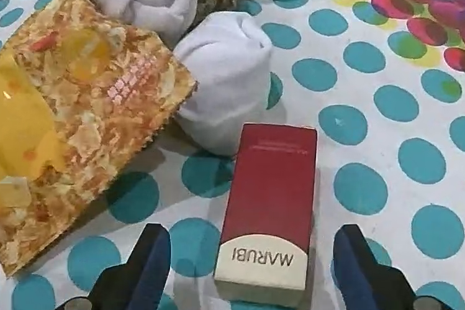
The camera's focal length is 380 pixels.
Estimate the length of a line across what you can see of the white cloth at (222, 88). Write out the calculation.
Physical size ≈ 6.5 cm
Opposite edges: (222, 12), (222, 155)
Apparent size = 155 − 12 = 143 px
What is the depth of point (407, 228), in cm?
14.5
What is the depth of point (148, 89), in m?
0.133
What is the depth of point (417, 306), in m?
0.075
